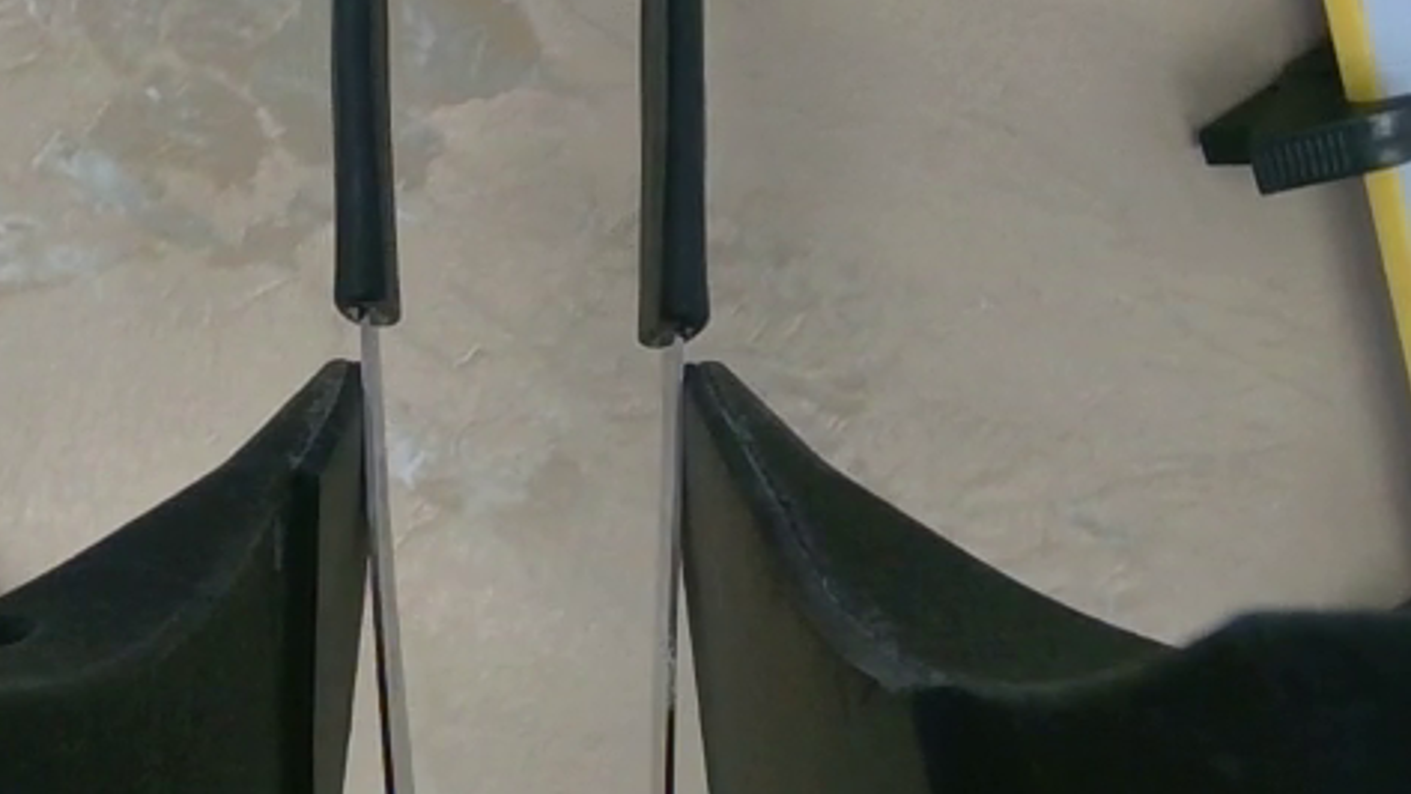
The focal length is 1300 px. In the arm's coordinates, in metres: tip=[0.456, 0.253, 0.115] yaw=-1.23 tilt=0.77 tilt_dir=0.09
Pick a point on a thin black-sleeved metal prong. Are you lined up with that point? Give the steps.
Thin black-sleeved metal prong: at (678, 285)
Going straight down, the gripper lands at: (407, 255)
Gap right in the picture ≈ 0.017 m
Gap up in the picture ≈ 0.012 m (as if seen from straight overhead; perspective puts the point's pixel below the landing spot)
Picture right, in the arm's axes = (cos(yaw), sin(yaw)) = (cos(-1.23), sin(-1.23)) = (0.334, -0.942)
Picture up, in the arm's axes = (-sin(yaw), cos(yaw)) = (0.942, 0.334)
Move = gap right · picture right + gap up · picture up = 0.017 · (0.334, -0.942) + 0.012 · (0.942, 0.334) = (0.017, -0.012) m
Goal = tip + move = (0.456, 0.253) + (0.017, -0.012) = (0.473, 0.241) m
Distance to move = √(0.017² + (-0.012)²) = 0.021 m
Lined up (within 0.02 m)? 0.021 ≥ 0.02, so no
